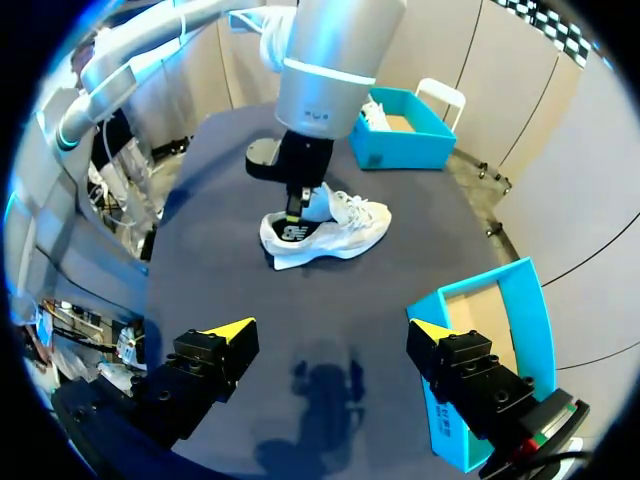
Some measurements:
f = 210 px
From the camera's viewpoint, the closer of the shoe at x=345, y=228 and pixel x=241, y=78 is the shoe at x=345, y=228.
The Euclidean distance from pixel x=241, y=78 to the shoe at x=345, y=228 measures 196.0 cm.
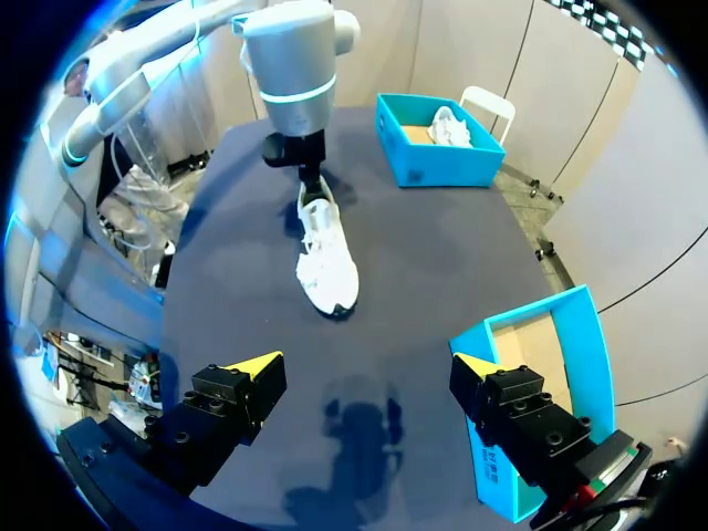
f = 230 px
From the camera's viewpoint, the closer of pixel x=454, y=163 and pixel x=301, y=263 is pixel x=301, y=263.
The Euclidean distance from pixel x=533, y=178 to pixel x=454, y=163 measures 205.8 cm.
